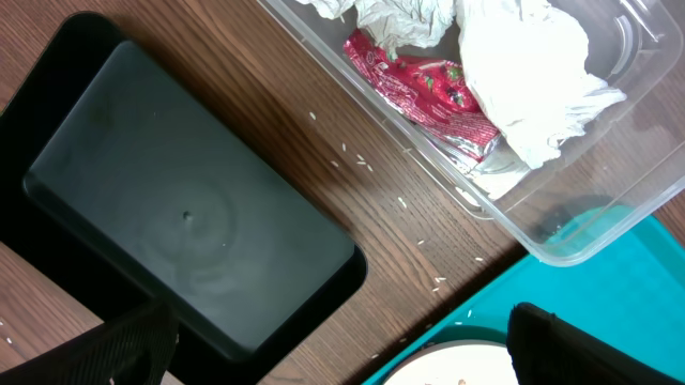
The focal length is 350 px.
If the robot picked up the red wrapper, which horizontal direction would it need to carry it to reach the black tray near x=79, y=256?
left
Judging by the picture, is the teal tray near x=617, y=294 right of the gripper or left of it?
right
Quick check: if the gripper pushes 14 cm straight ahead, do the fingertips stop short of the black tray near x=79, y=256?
yep
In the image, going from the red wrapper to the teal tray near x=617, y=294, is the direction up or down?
down
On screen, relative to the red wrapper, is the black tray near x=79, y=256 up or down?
down
